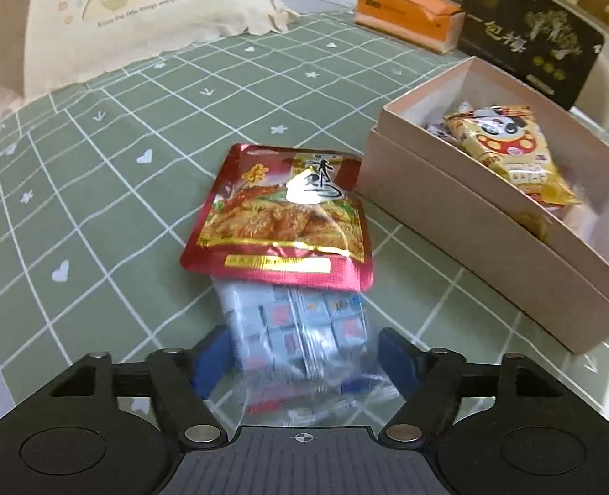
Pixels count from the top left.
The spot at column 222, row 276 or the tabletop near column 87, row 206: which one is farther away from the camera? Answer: the tabletop near column 87, row 206
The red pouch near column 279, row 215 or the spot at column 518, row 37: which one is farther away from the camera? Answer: the spot at column 518, row 37
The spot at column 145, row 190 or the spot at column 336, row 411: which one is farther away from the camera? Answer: the spot at column 145, row 190
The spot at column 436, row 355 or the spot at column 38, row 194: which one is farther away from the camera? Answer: the spot at column 38, row 194
